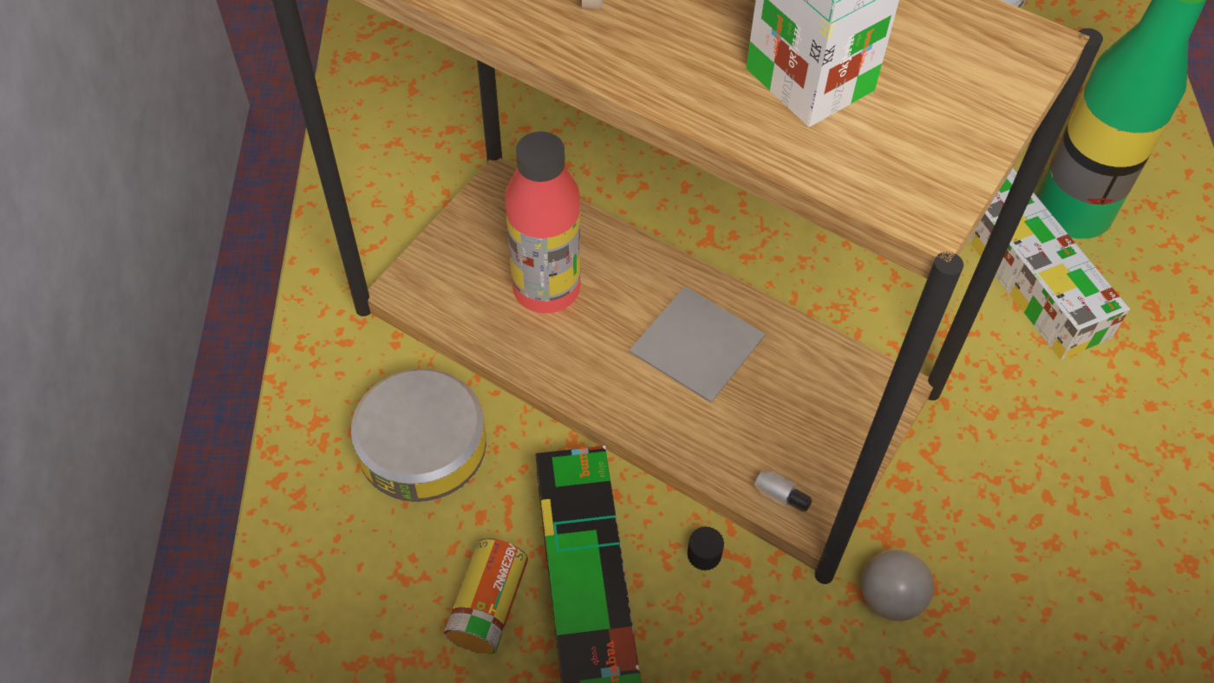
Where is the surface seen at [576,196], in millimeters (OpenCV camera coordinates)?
(-20, -93, 799)

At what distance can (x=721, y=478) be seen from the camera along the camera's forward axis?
2.640 feet

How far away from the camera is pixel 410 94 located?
39.74 inches

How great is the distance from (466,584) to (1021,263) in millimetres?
445

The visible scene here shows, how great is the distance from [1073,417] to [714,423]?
24.8 cm

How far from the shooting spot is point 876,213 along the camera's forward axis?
1.733 feet

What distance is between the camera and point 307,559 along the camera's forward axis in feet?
2.58

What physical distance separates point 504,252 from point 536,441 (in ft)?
0.49

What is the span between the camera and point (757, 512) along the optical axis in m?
0.79

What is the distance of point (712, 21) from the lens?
1.941ft

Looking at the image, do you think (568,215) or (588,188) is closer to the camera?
(568,215)

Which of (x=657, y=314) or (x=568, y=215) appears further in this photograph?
(x=657, y=314)

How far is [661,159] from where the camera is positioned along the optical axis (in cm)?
97.5

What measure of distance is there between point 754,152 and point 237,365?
1.29 m

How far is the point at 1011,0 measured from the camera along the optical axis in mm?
855

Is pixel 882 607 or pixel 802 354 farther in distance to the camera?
pixel 802 354

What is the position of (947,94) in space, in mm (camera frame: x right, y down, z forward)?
(154, -112, 567)
